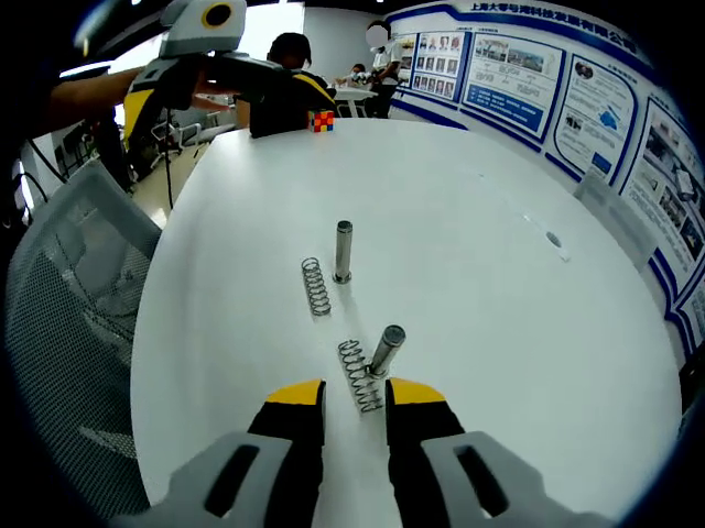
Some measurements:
The distance from the camera to pixel [486, 177] is 425 mm.
The distance from the camera to pixel [464, 305] is 196 mm.
Of pixel [197, 419] and pixel [404, 241], the one with the larger depth is pixel [404, 241].
